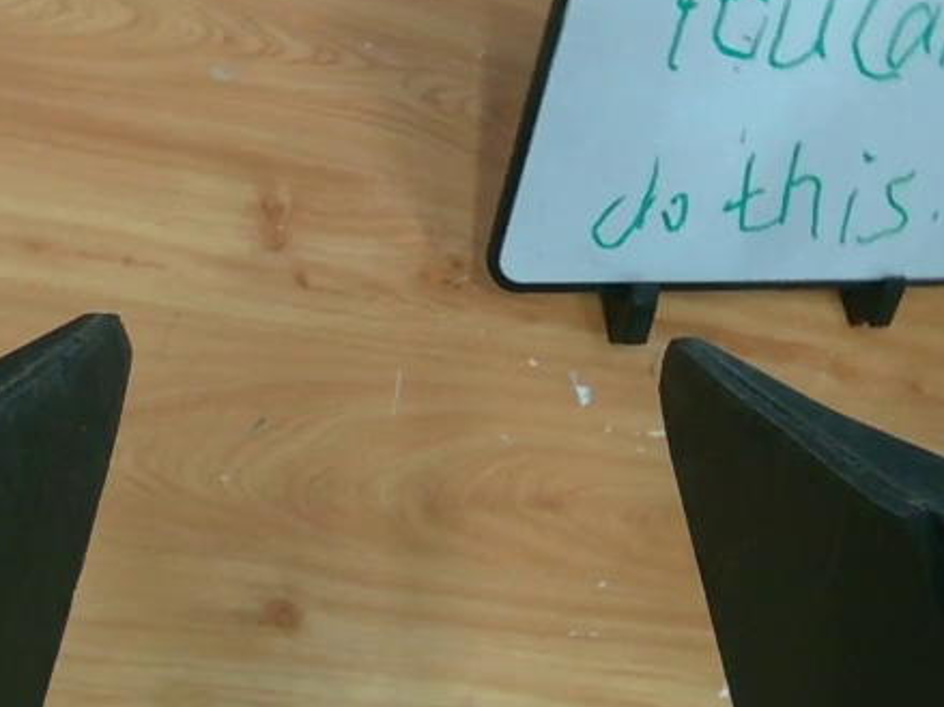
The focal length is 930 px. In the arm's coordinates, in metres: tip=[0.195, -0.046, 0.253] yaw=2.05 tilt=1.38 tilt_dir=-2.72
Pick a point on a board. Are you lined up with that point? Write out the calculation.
Board: pixel (811, 65)
Where the gripper would land if lowered straight down: (198, 573)
Error right in the image ~ 0.225 m
Error up in the image ~ 0.209 m
Image right, in the arm's axes = (cos(yaw), sin(yaw)) = (cos(2.05), sin(2.05)) = (-0.461, 0.887)
Image up, in the arm's axes = (-sin(yaw), cos(yaw)) = (-0.887, -0.461)
Move = error right * image right + error up * image up = 0.225 * (-0.461, 0.887) + 0.209 * (-0.887, -0.461) = (-0.289, 0.103) m
Target = tip + move = (0.195, -0.046) + (-0.289, 0.103) = (-0.094, 0.057) m
Distance to move = sqrt((-0.289)**2 + 0.103**2) = 0.307 m
Lined up (within 0.02 m)? 0.307 >= 0.02, so no
